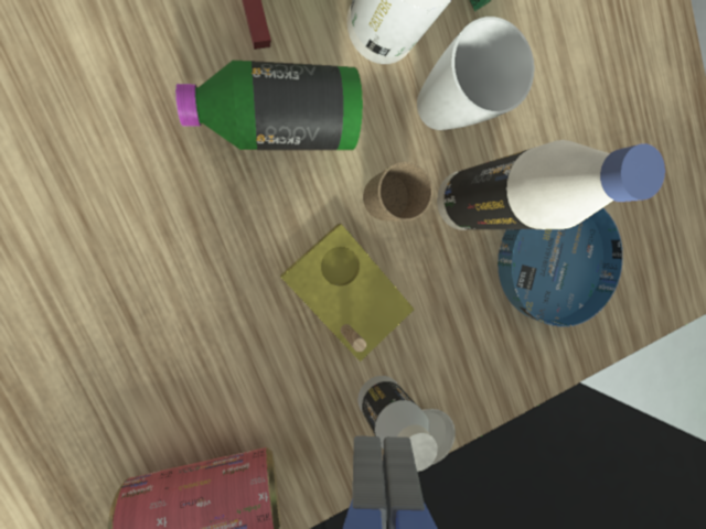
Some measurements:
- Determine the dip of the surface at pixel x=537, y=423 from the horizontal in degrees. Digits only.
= 90
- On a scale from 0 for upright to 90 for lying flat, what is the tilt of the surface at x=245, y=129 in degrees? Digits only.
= 44
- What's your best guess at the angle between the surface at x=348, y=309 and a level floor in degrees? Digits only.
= 0
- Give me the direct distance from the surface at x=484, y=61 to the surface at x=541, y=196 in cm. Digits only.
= 15
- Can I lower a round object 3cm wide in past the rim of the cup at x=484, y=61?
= Yes.
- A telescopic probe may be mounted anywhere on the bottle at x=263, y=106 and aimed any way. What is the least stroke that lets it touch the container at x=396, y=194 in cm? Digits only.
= 3
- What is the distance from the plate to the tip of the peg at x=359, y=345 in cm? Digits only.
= 5
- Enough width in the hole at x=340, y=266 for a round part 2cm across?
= Yes.
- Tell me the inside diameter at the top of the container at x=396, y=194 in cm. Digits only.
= 5
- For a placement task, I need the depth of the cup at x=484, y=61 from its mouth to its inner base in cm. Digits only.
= 9
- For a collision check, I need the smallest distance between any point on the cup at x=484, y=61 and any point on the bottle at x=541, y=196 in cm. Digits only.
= 3
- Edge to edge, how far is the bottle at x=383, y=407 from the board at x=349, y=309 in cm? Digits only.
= 3
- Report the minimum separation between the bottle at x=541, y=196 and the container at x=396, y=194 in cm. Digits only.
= 3
